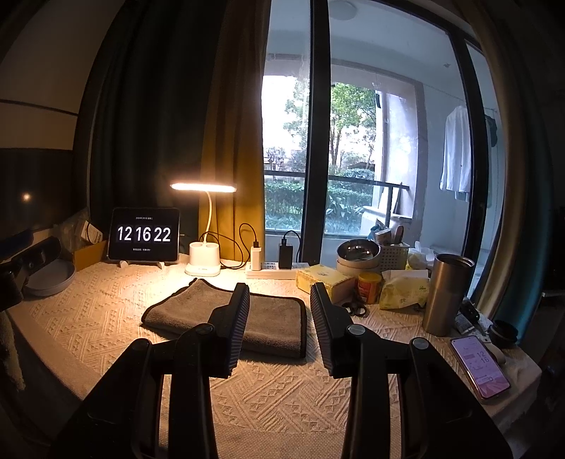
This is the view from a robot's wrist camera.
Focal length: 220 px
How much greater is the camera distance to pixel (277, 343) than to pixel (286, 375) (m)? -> Approx. 0.04 m.
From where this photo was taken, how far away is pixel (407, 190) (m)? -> Approx. 2.11 m.
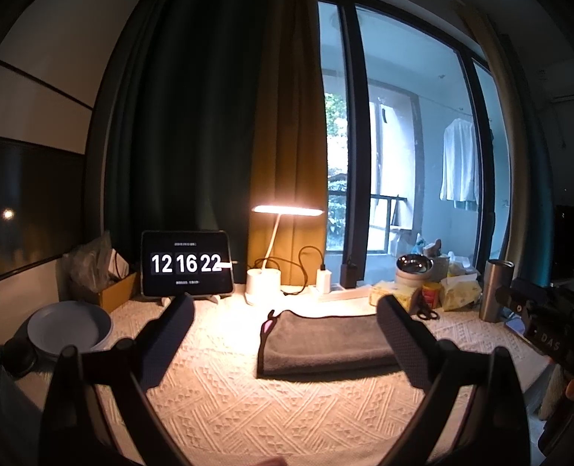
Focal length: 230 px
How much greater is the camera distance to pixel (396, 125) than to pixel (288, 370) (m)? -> Approx. 1.91 m.
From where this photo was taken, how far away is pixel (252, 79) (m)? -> Approx. 0.59 m.
